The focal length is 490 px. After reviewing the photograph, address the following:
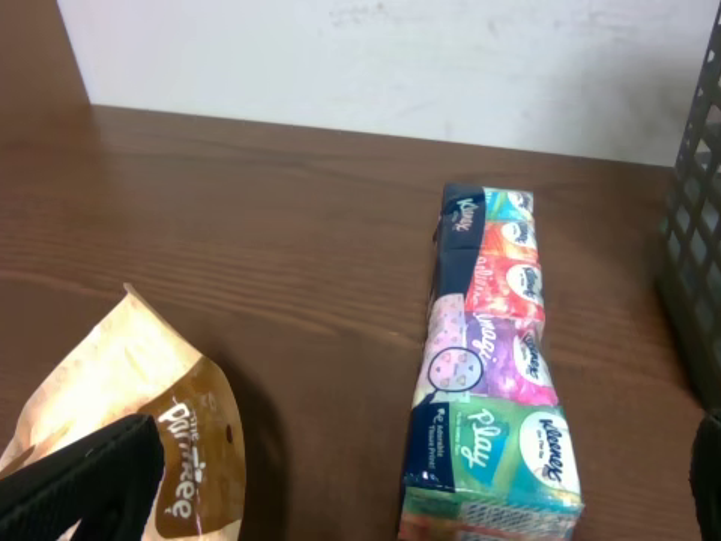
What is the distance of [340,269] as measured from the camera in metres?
0.40

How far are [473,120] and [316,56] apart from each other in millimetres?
205

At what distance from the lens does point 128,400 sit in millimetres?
199

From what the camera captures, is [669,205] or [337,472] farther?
[669,205]

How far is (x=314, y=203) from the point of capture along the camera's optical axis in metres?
0.48

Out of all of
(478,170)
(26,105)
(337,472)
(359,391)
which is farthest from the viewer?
(26,105)

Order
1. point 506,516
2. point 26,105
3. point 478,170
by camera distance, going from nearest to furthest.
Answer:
1. point 506,516
2. point 478,170
3. point 26,105

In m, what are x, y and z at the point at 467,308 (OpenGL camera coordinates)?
(0.059, -0.021, -0.265)

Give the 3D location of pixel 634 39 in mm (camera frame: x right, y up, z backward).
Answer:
(289, 243, -492)

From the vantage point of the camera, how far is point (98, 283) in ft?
1.27

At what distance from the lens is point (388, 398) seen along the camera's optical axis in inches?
11.68

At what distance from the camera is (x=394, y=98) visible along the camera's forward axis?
59.4cm

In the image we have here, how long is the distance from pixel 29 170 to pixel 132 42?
0.22 meters

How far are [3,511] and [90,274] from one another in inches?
14.76

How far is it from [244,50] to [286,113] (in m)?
0.09

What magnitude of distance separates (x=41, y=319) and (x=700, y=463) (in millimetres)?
396

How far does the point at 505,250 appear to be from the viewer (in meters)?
0.31

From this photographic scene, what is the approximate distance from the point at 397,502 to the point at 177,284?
23.7cm

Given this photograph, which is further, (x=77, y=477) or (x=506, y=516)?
(x=506, y=516)

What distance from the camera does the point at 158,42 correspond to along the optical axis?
2.065ft

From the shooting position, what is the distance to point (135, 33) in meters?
0.63

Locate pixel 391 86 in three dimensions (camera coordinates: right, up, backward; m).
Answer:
(0.038, 0.222, -0.587)

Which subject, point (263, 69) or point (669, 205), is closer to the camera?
point (669, 205)
